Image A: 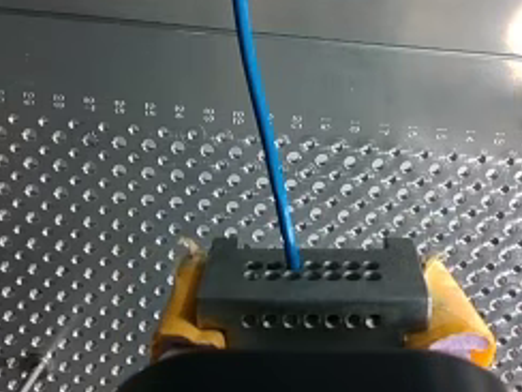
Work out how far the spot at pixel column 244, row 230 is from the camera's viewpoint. roughly 18.3 inches
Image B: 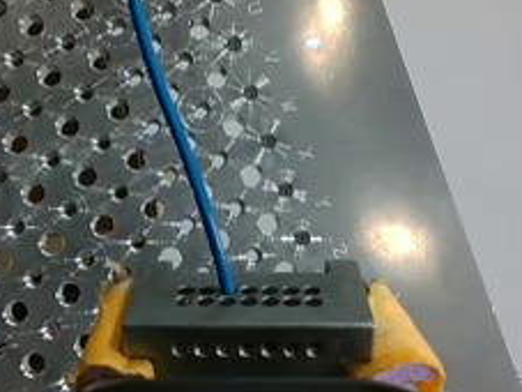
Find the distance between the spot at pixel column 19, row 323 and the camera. roughly 9.9 inches
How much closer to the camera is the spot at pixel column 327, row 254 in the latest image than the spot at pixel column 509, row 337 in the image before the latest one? 8.4 inches
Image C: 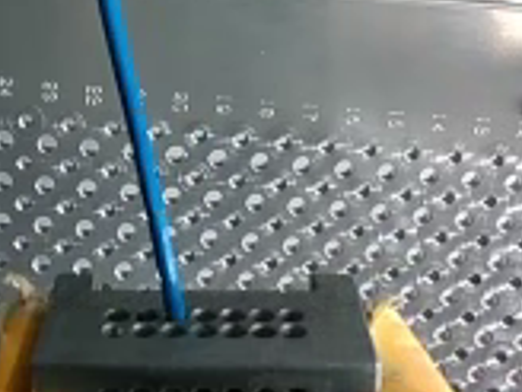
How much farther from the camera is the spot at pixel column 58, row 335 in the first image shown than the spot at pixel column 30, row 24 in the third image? 3.0 inches
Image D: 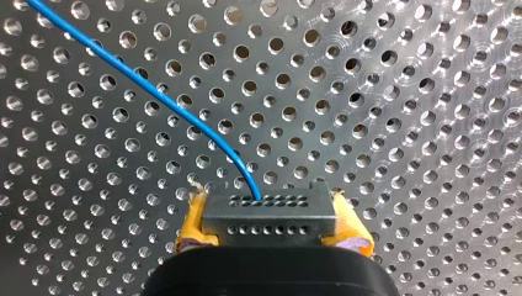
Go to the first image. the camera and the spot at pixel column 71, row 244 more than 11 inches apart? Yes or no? yes
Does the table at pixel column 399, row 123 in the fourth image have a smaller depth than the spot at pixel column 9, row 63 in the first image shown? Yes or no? yes
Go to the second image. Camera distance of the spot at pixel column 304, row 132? roughly 10.6 inches
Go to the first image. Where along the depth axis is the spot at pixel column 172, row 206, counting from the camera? roughly 18.2 inches
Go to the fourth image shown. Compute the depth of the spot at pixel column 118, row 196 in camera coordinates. roughly 9.8 inches
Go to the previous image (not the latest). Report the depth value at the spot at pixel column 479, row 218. roughly 18.3 inches
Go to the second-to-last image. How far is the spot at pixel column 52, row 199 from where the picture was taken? roughly 17.6 inches
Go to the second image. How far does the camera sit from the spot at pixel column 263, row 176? roughly 10.5 inches
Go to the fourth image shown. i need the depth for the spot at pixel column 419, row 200 roughly 9.7 inches
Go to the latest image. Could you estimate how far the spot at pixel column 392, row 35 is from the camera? roughly 8.0 inches
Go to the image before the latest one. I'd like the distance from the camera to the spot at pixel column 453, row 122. roughly 17.8 inches
